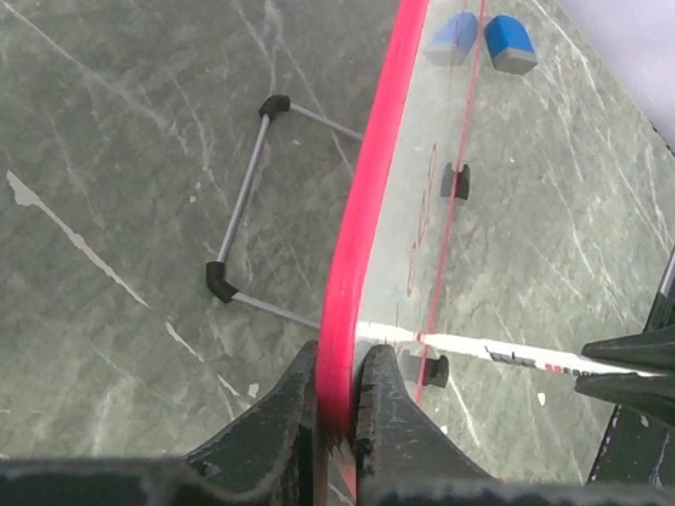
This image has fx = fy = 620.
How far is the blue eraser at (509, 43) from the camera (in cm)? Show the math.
Actual span ≈ 5.6 cm
Opposite edges: (500, 16), (519, 73)
Span in the image = √((519 - 500)² + (73 - 16)²) = 60 px
Depth = focal length · actual span / span in the image = 620 · 5.6 / 60 = 57.9 cm
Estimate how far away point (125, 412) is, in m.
0.309
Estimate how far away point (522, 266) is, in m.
0.524
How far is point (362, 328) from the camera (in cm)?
11.8
